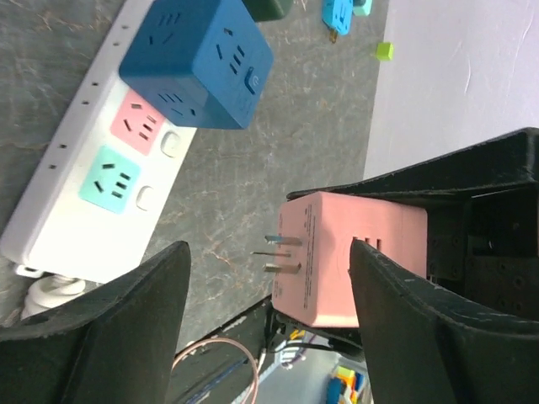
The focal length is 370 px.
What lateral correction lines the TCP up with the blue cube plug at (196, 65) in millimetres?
Left by 36mm
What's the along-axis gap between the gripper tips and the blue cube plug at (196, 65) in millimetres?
About 89mm
